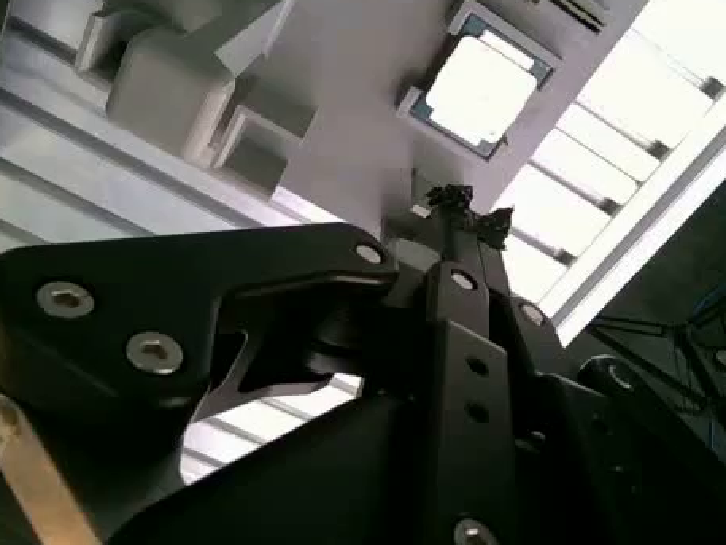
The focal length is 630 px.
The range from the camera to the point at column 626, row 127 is 32.6 centimeters.
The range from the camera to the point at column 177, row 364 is 7.5 centimeters.
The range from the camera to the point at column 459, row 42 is 29.1 centimeters.
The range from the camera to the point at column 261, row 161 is 33.0 centimeters.
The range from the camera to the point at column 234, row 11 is 23.9 centimeters.
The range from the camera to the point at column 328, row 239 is 11.4 centimeters.
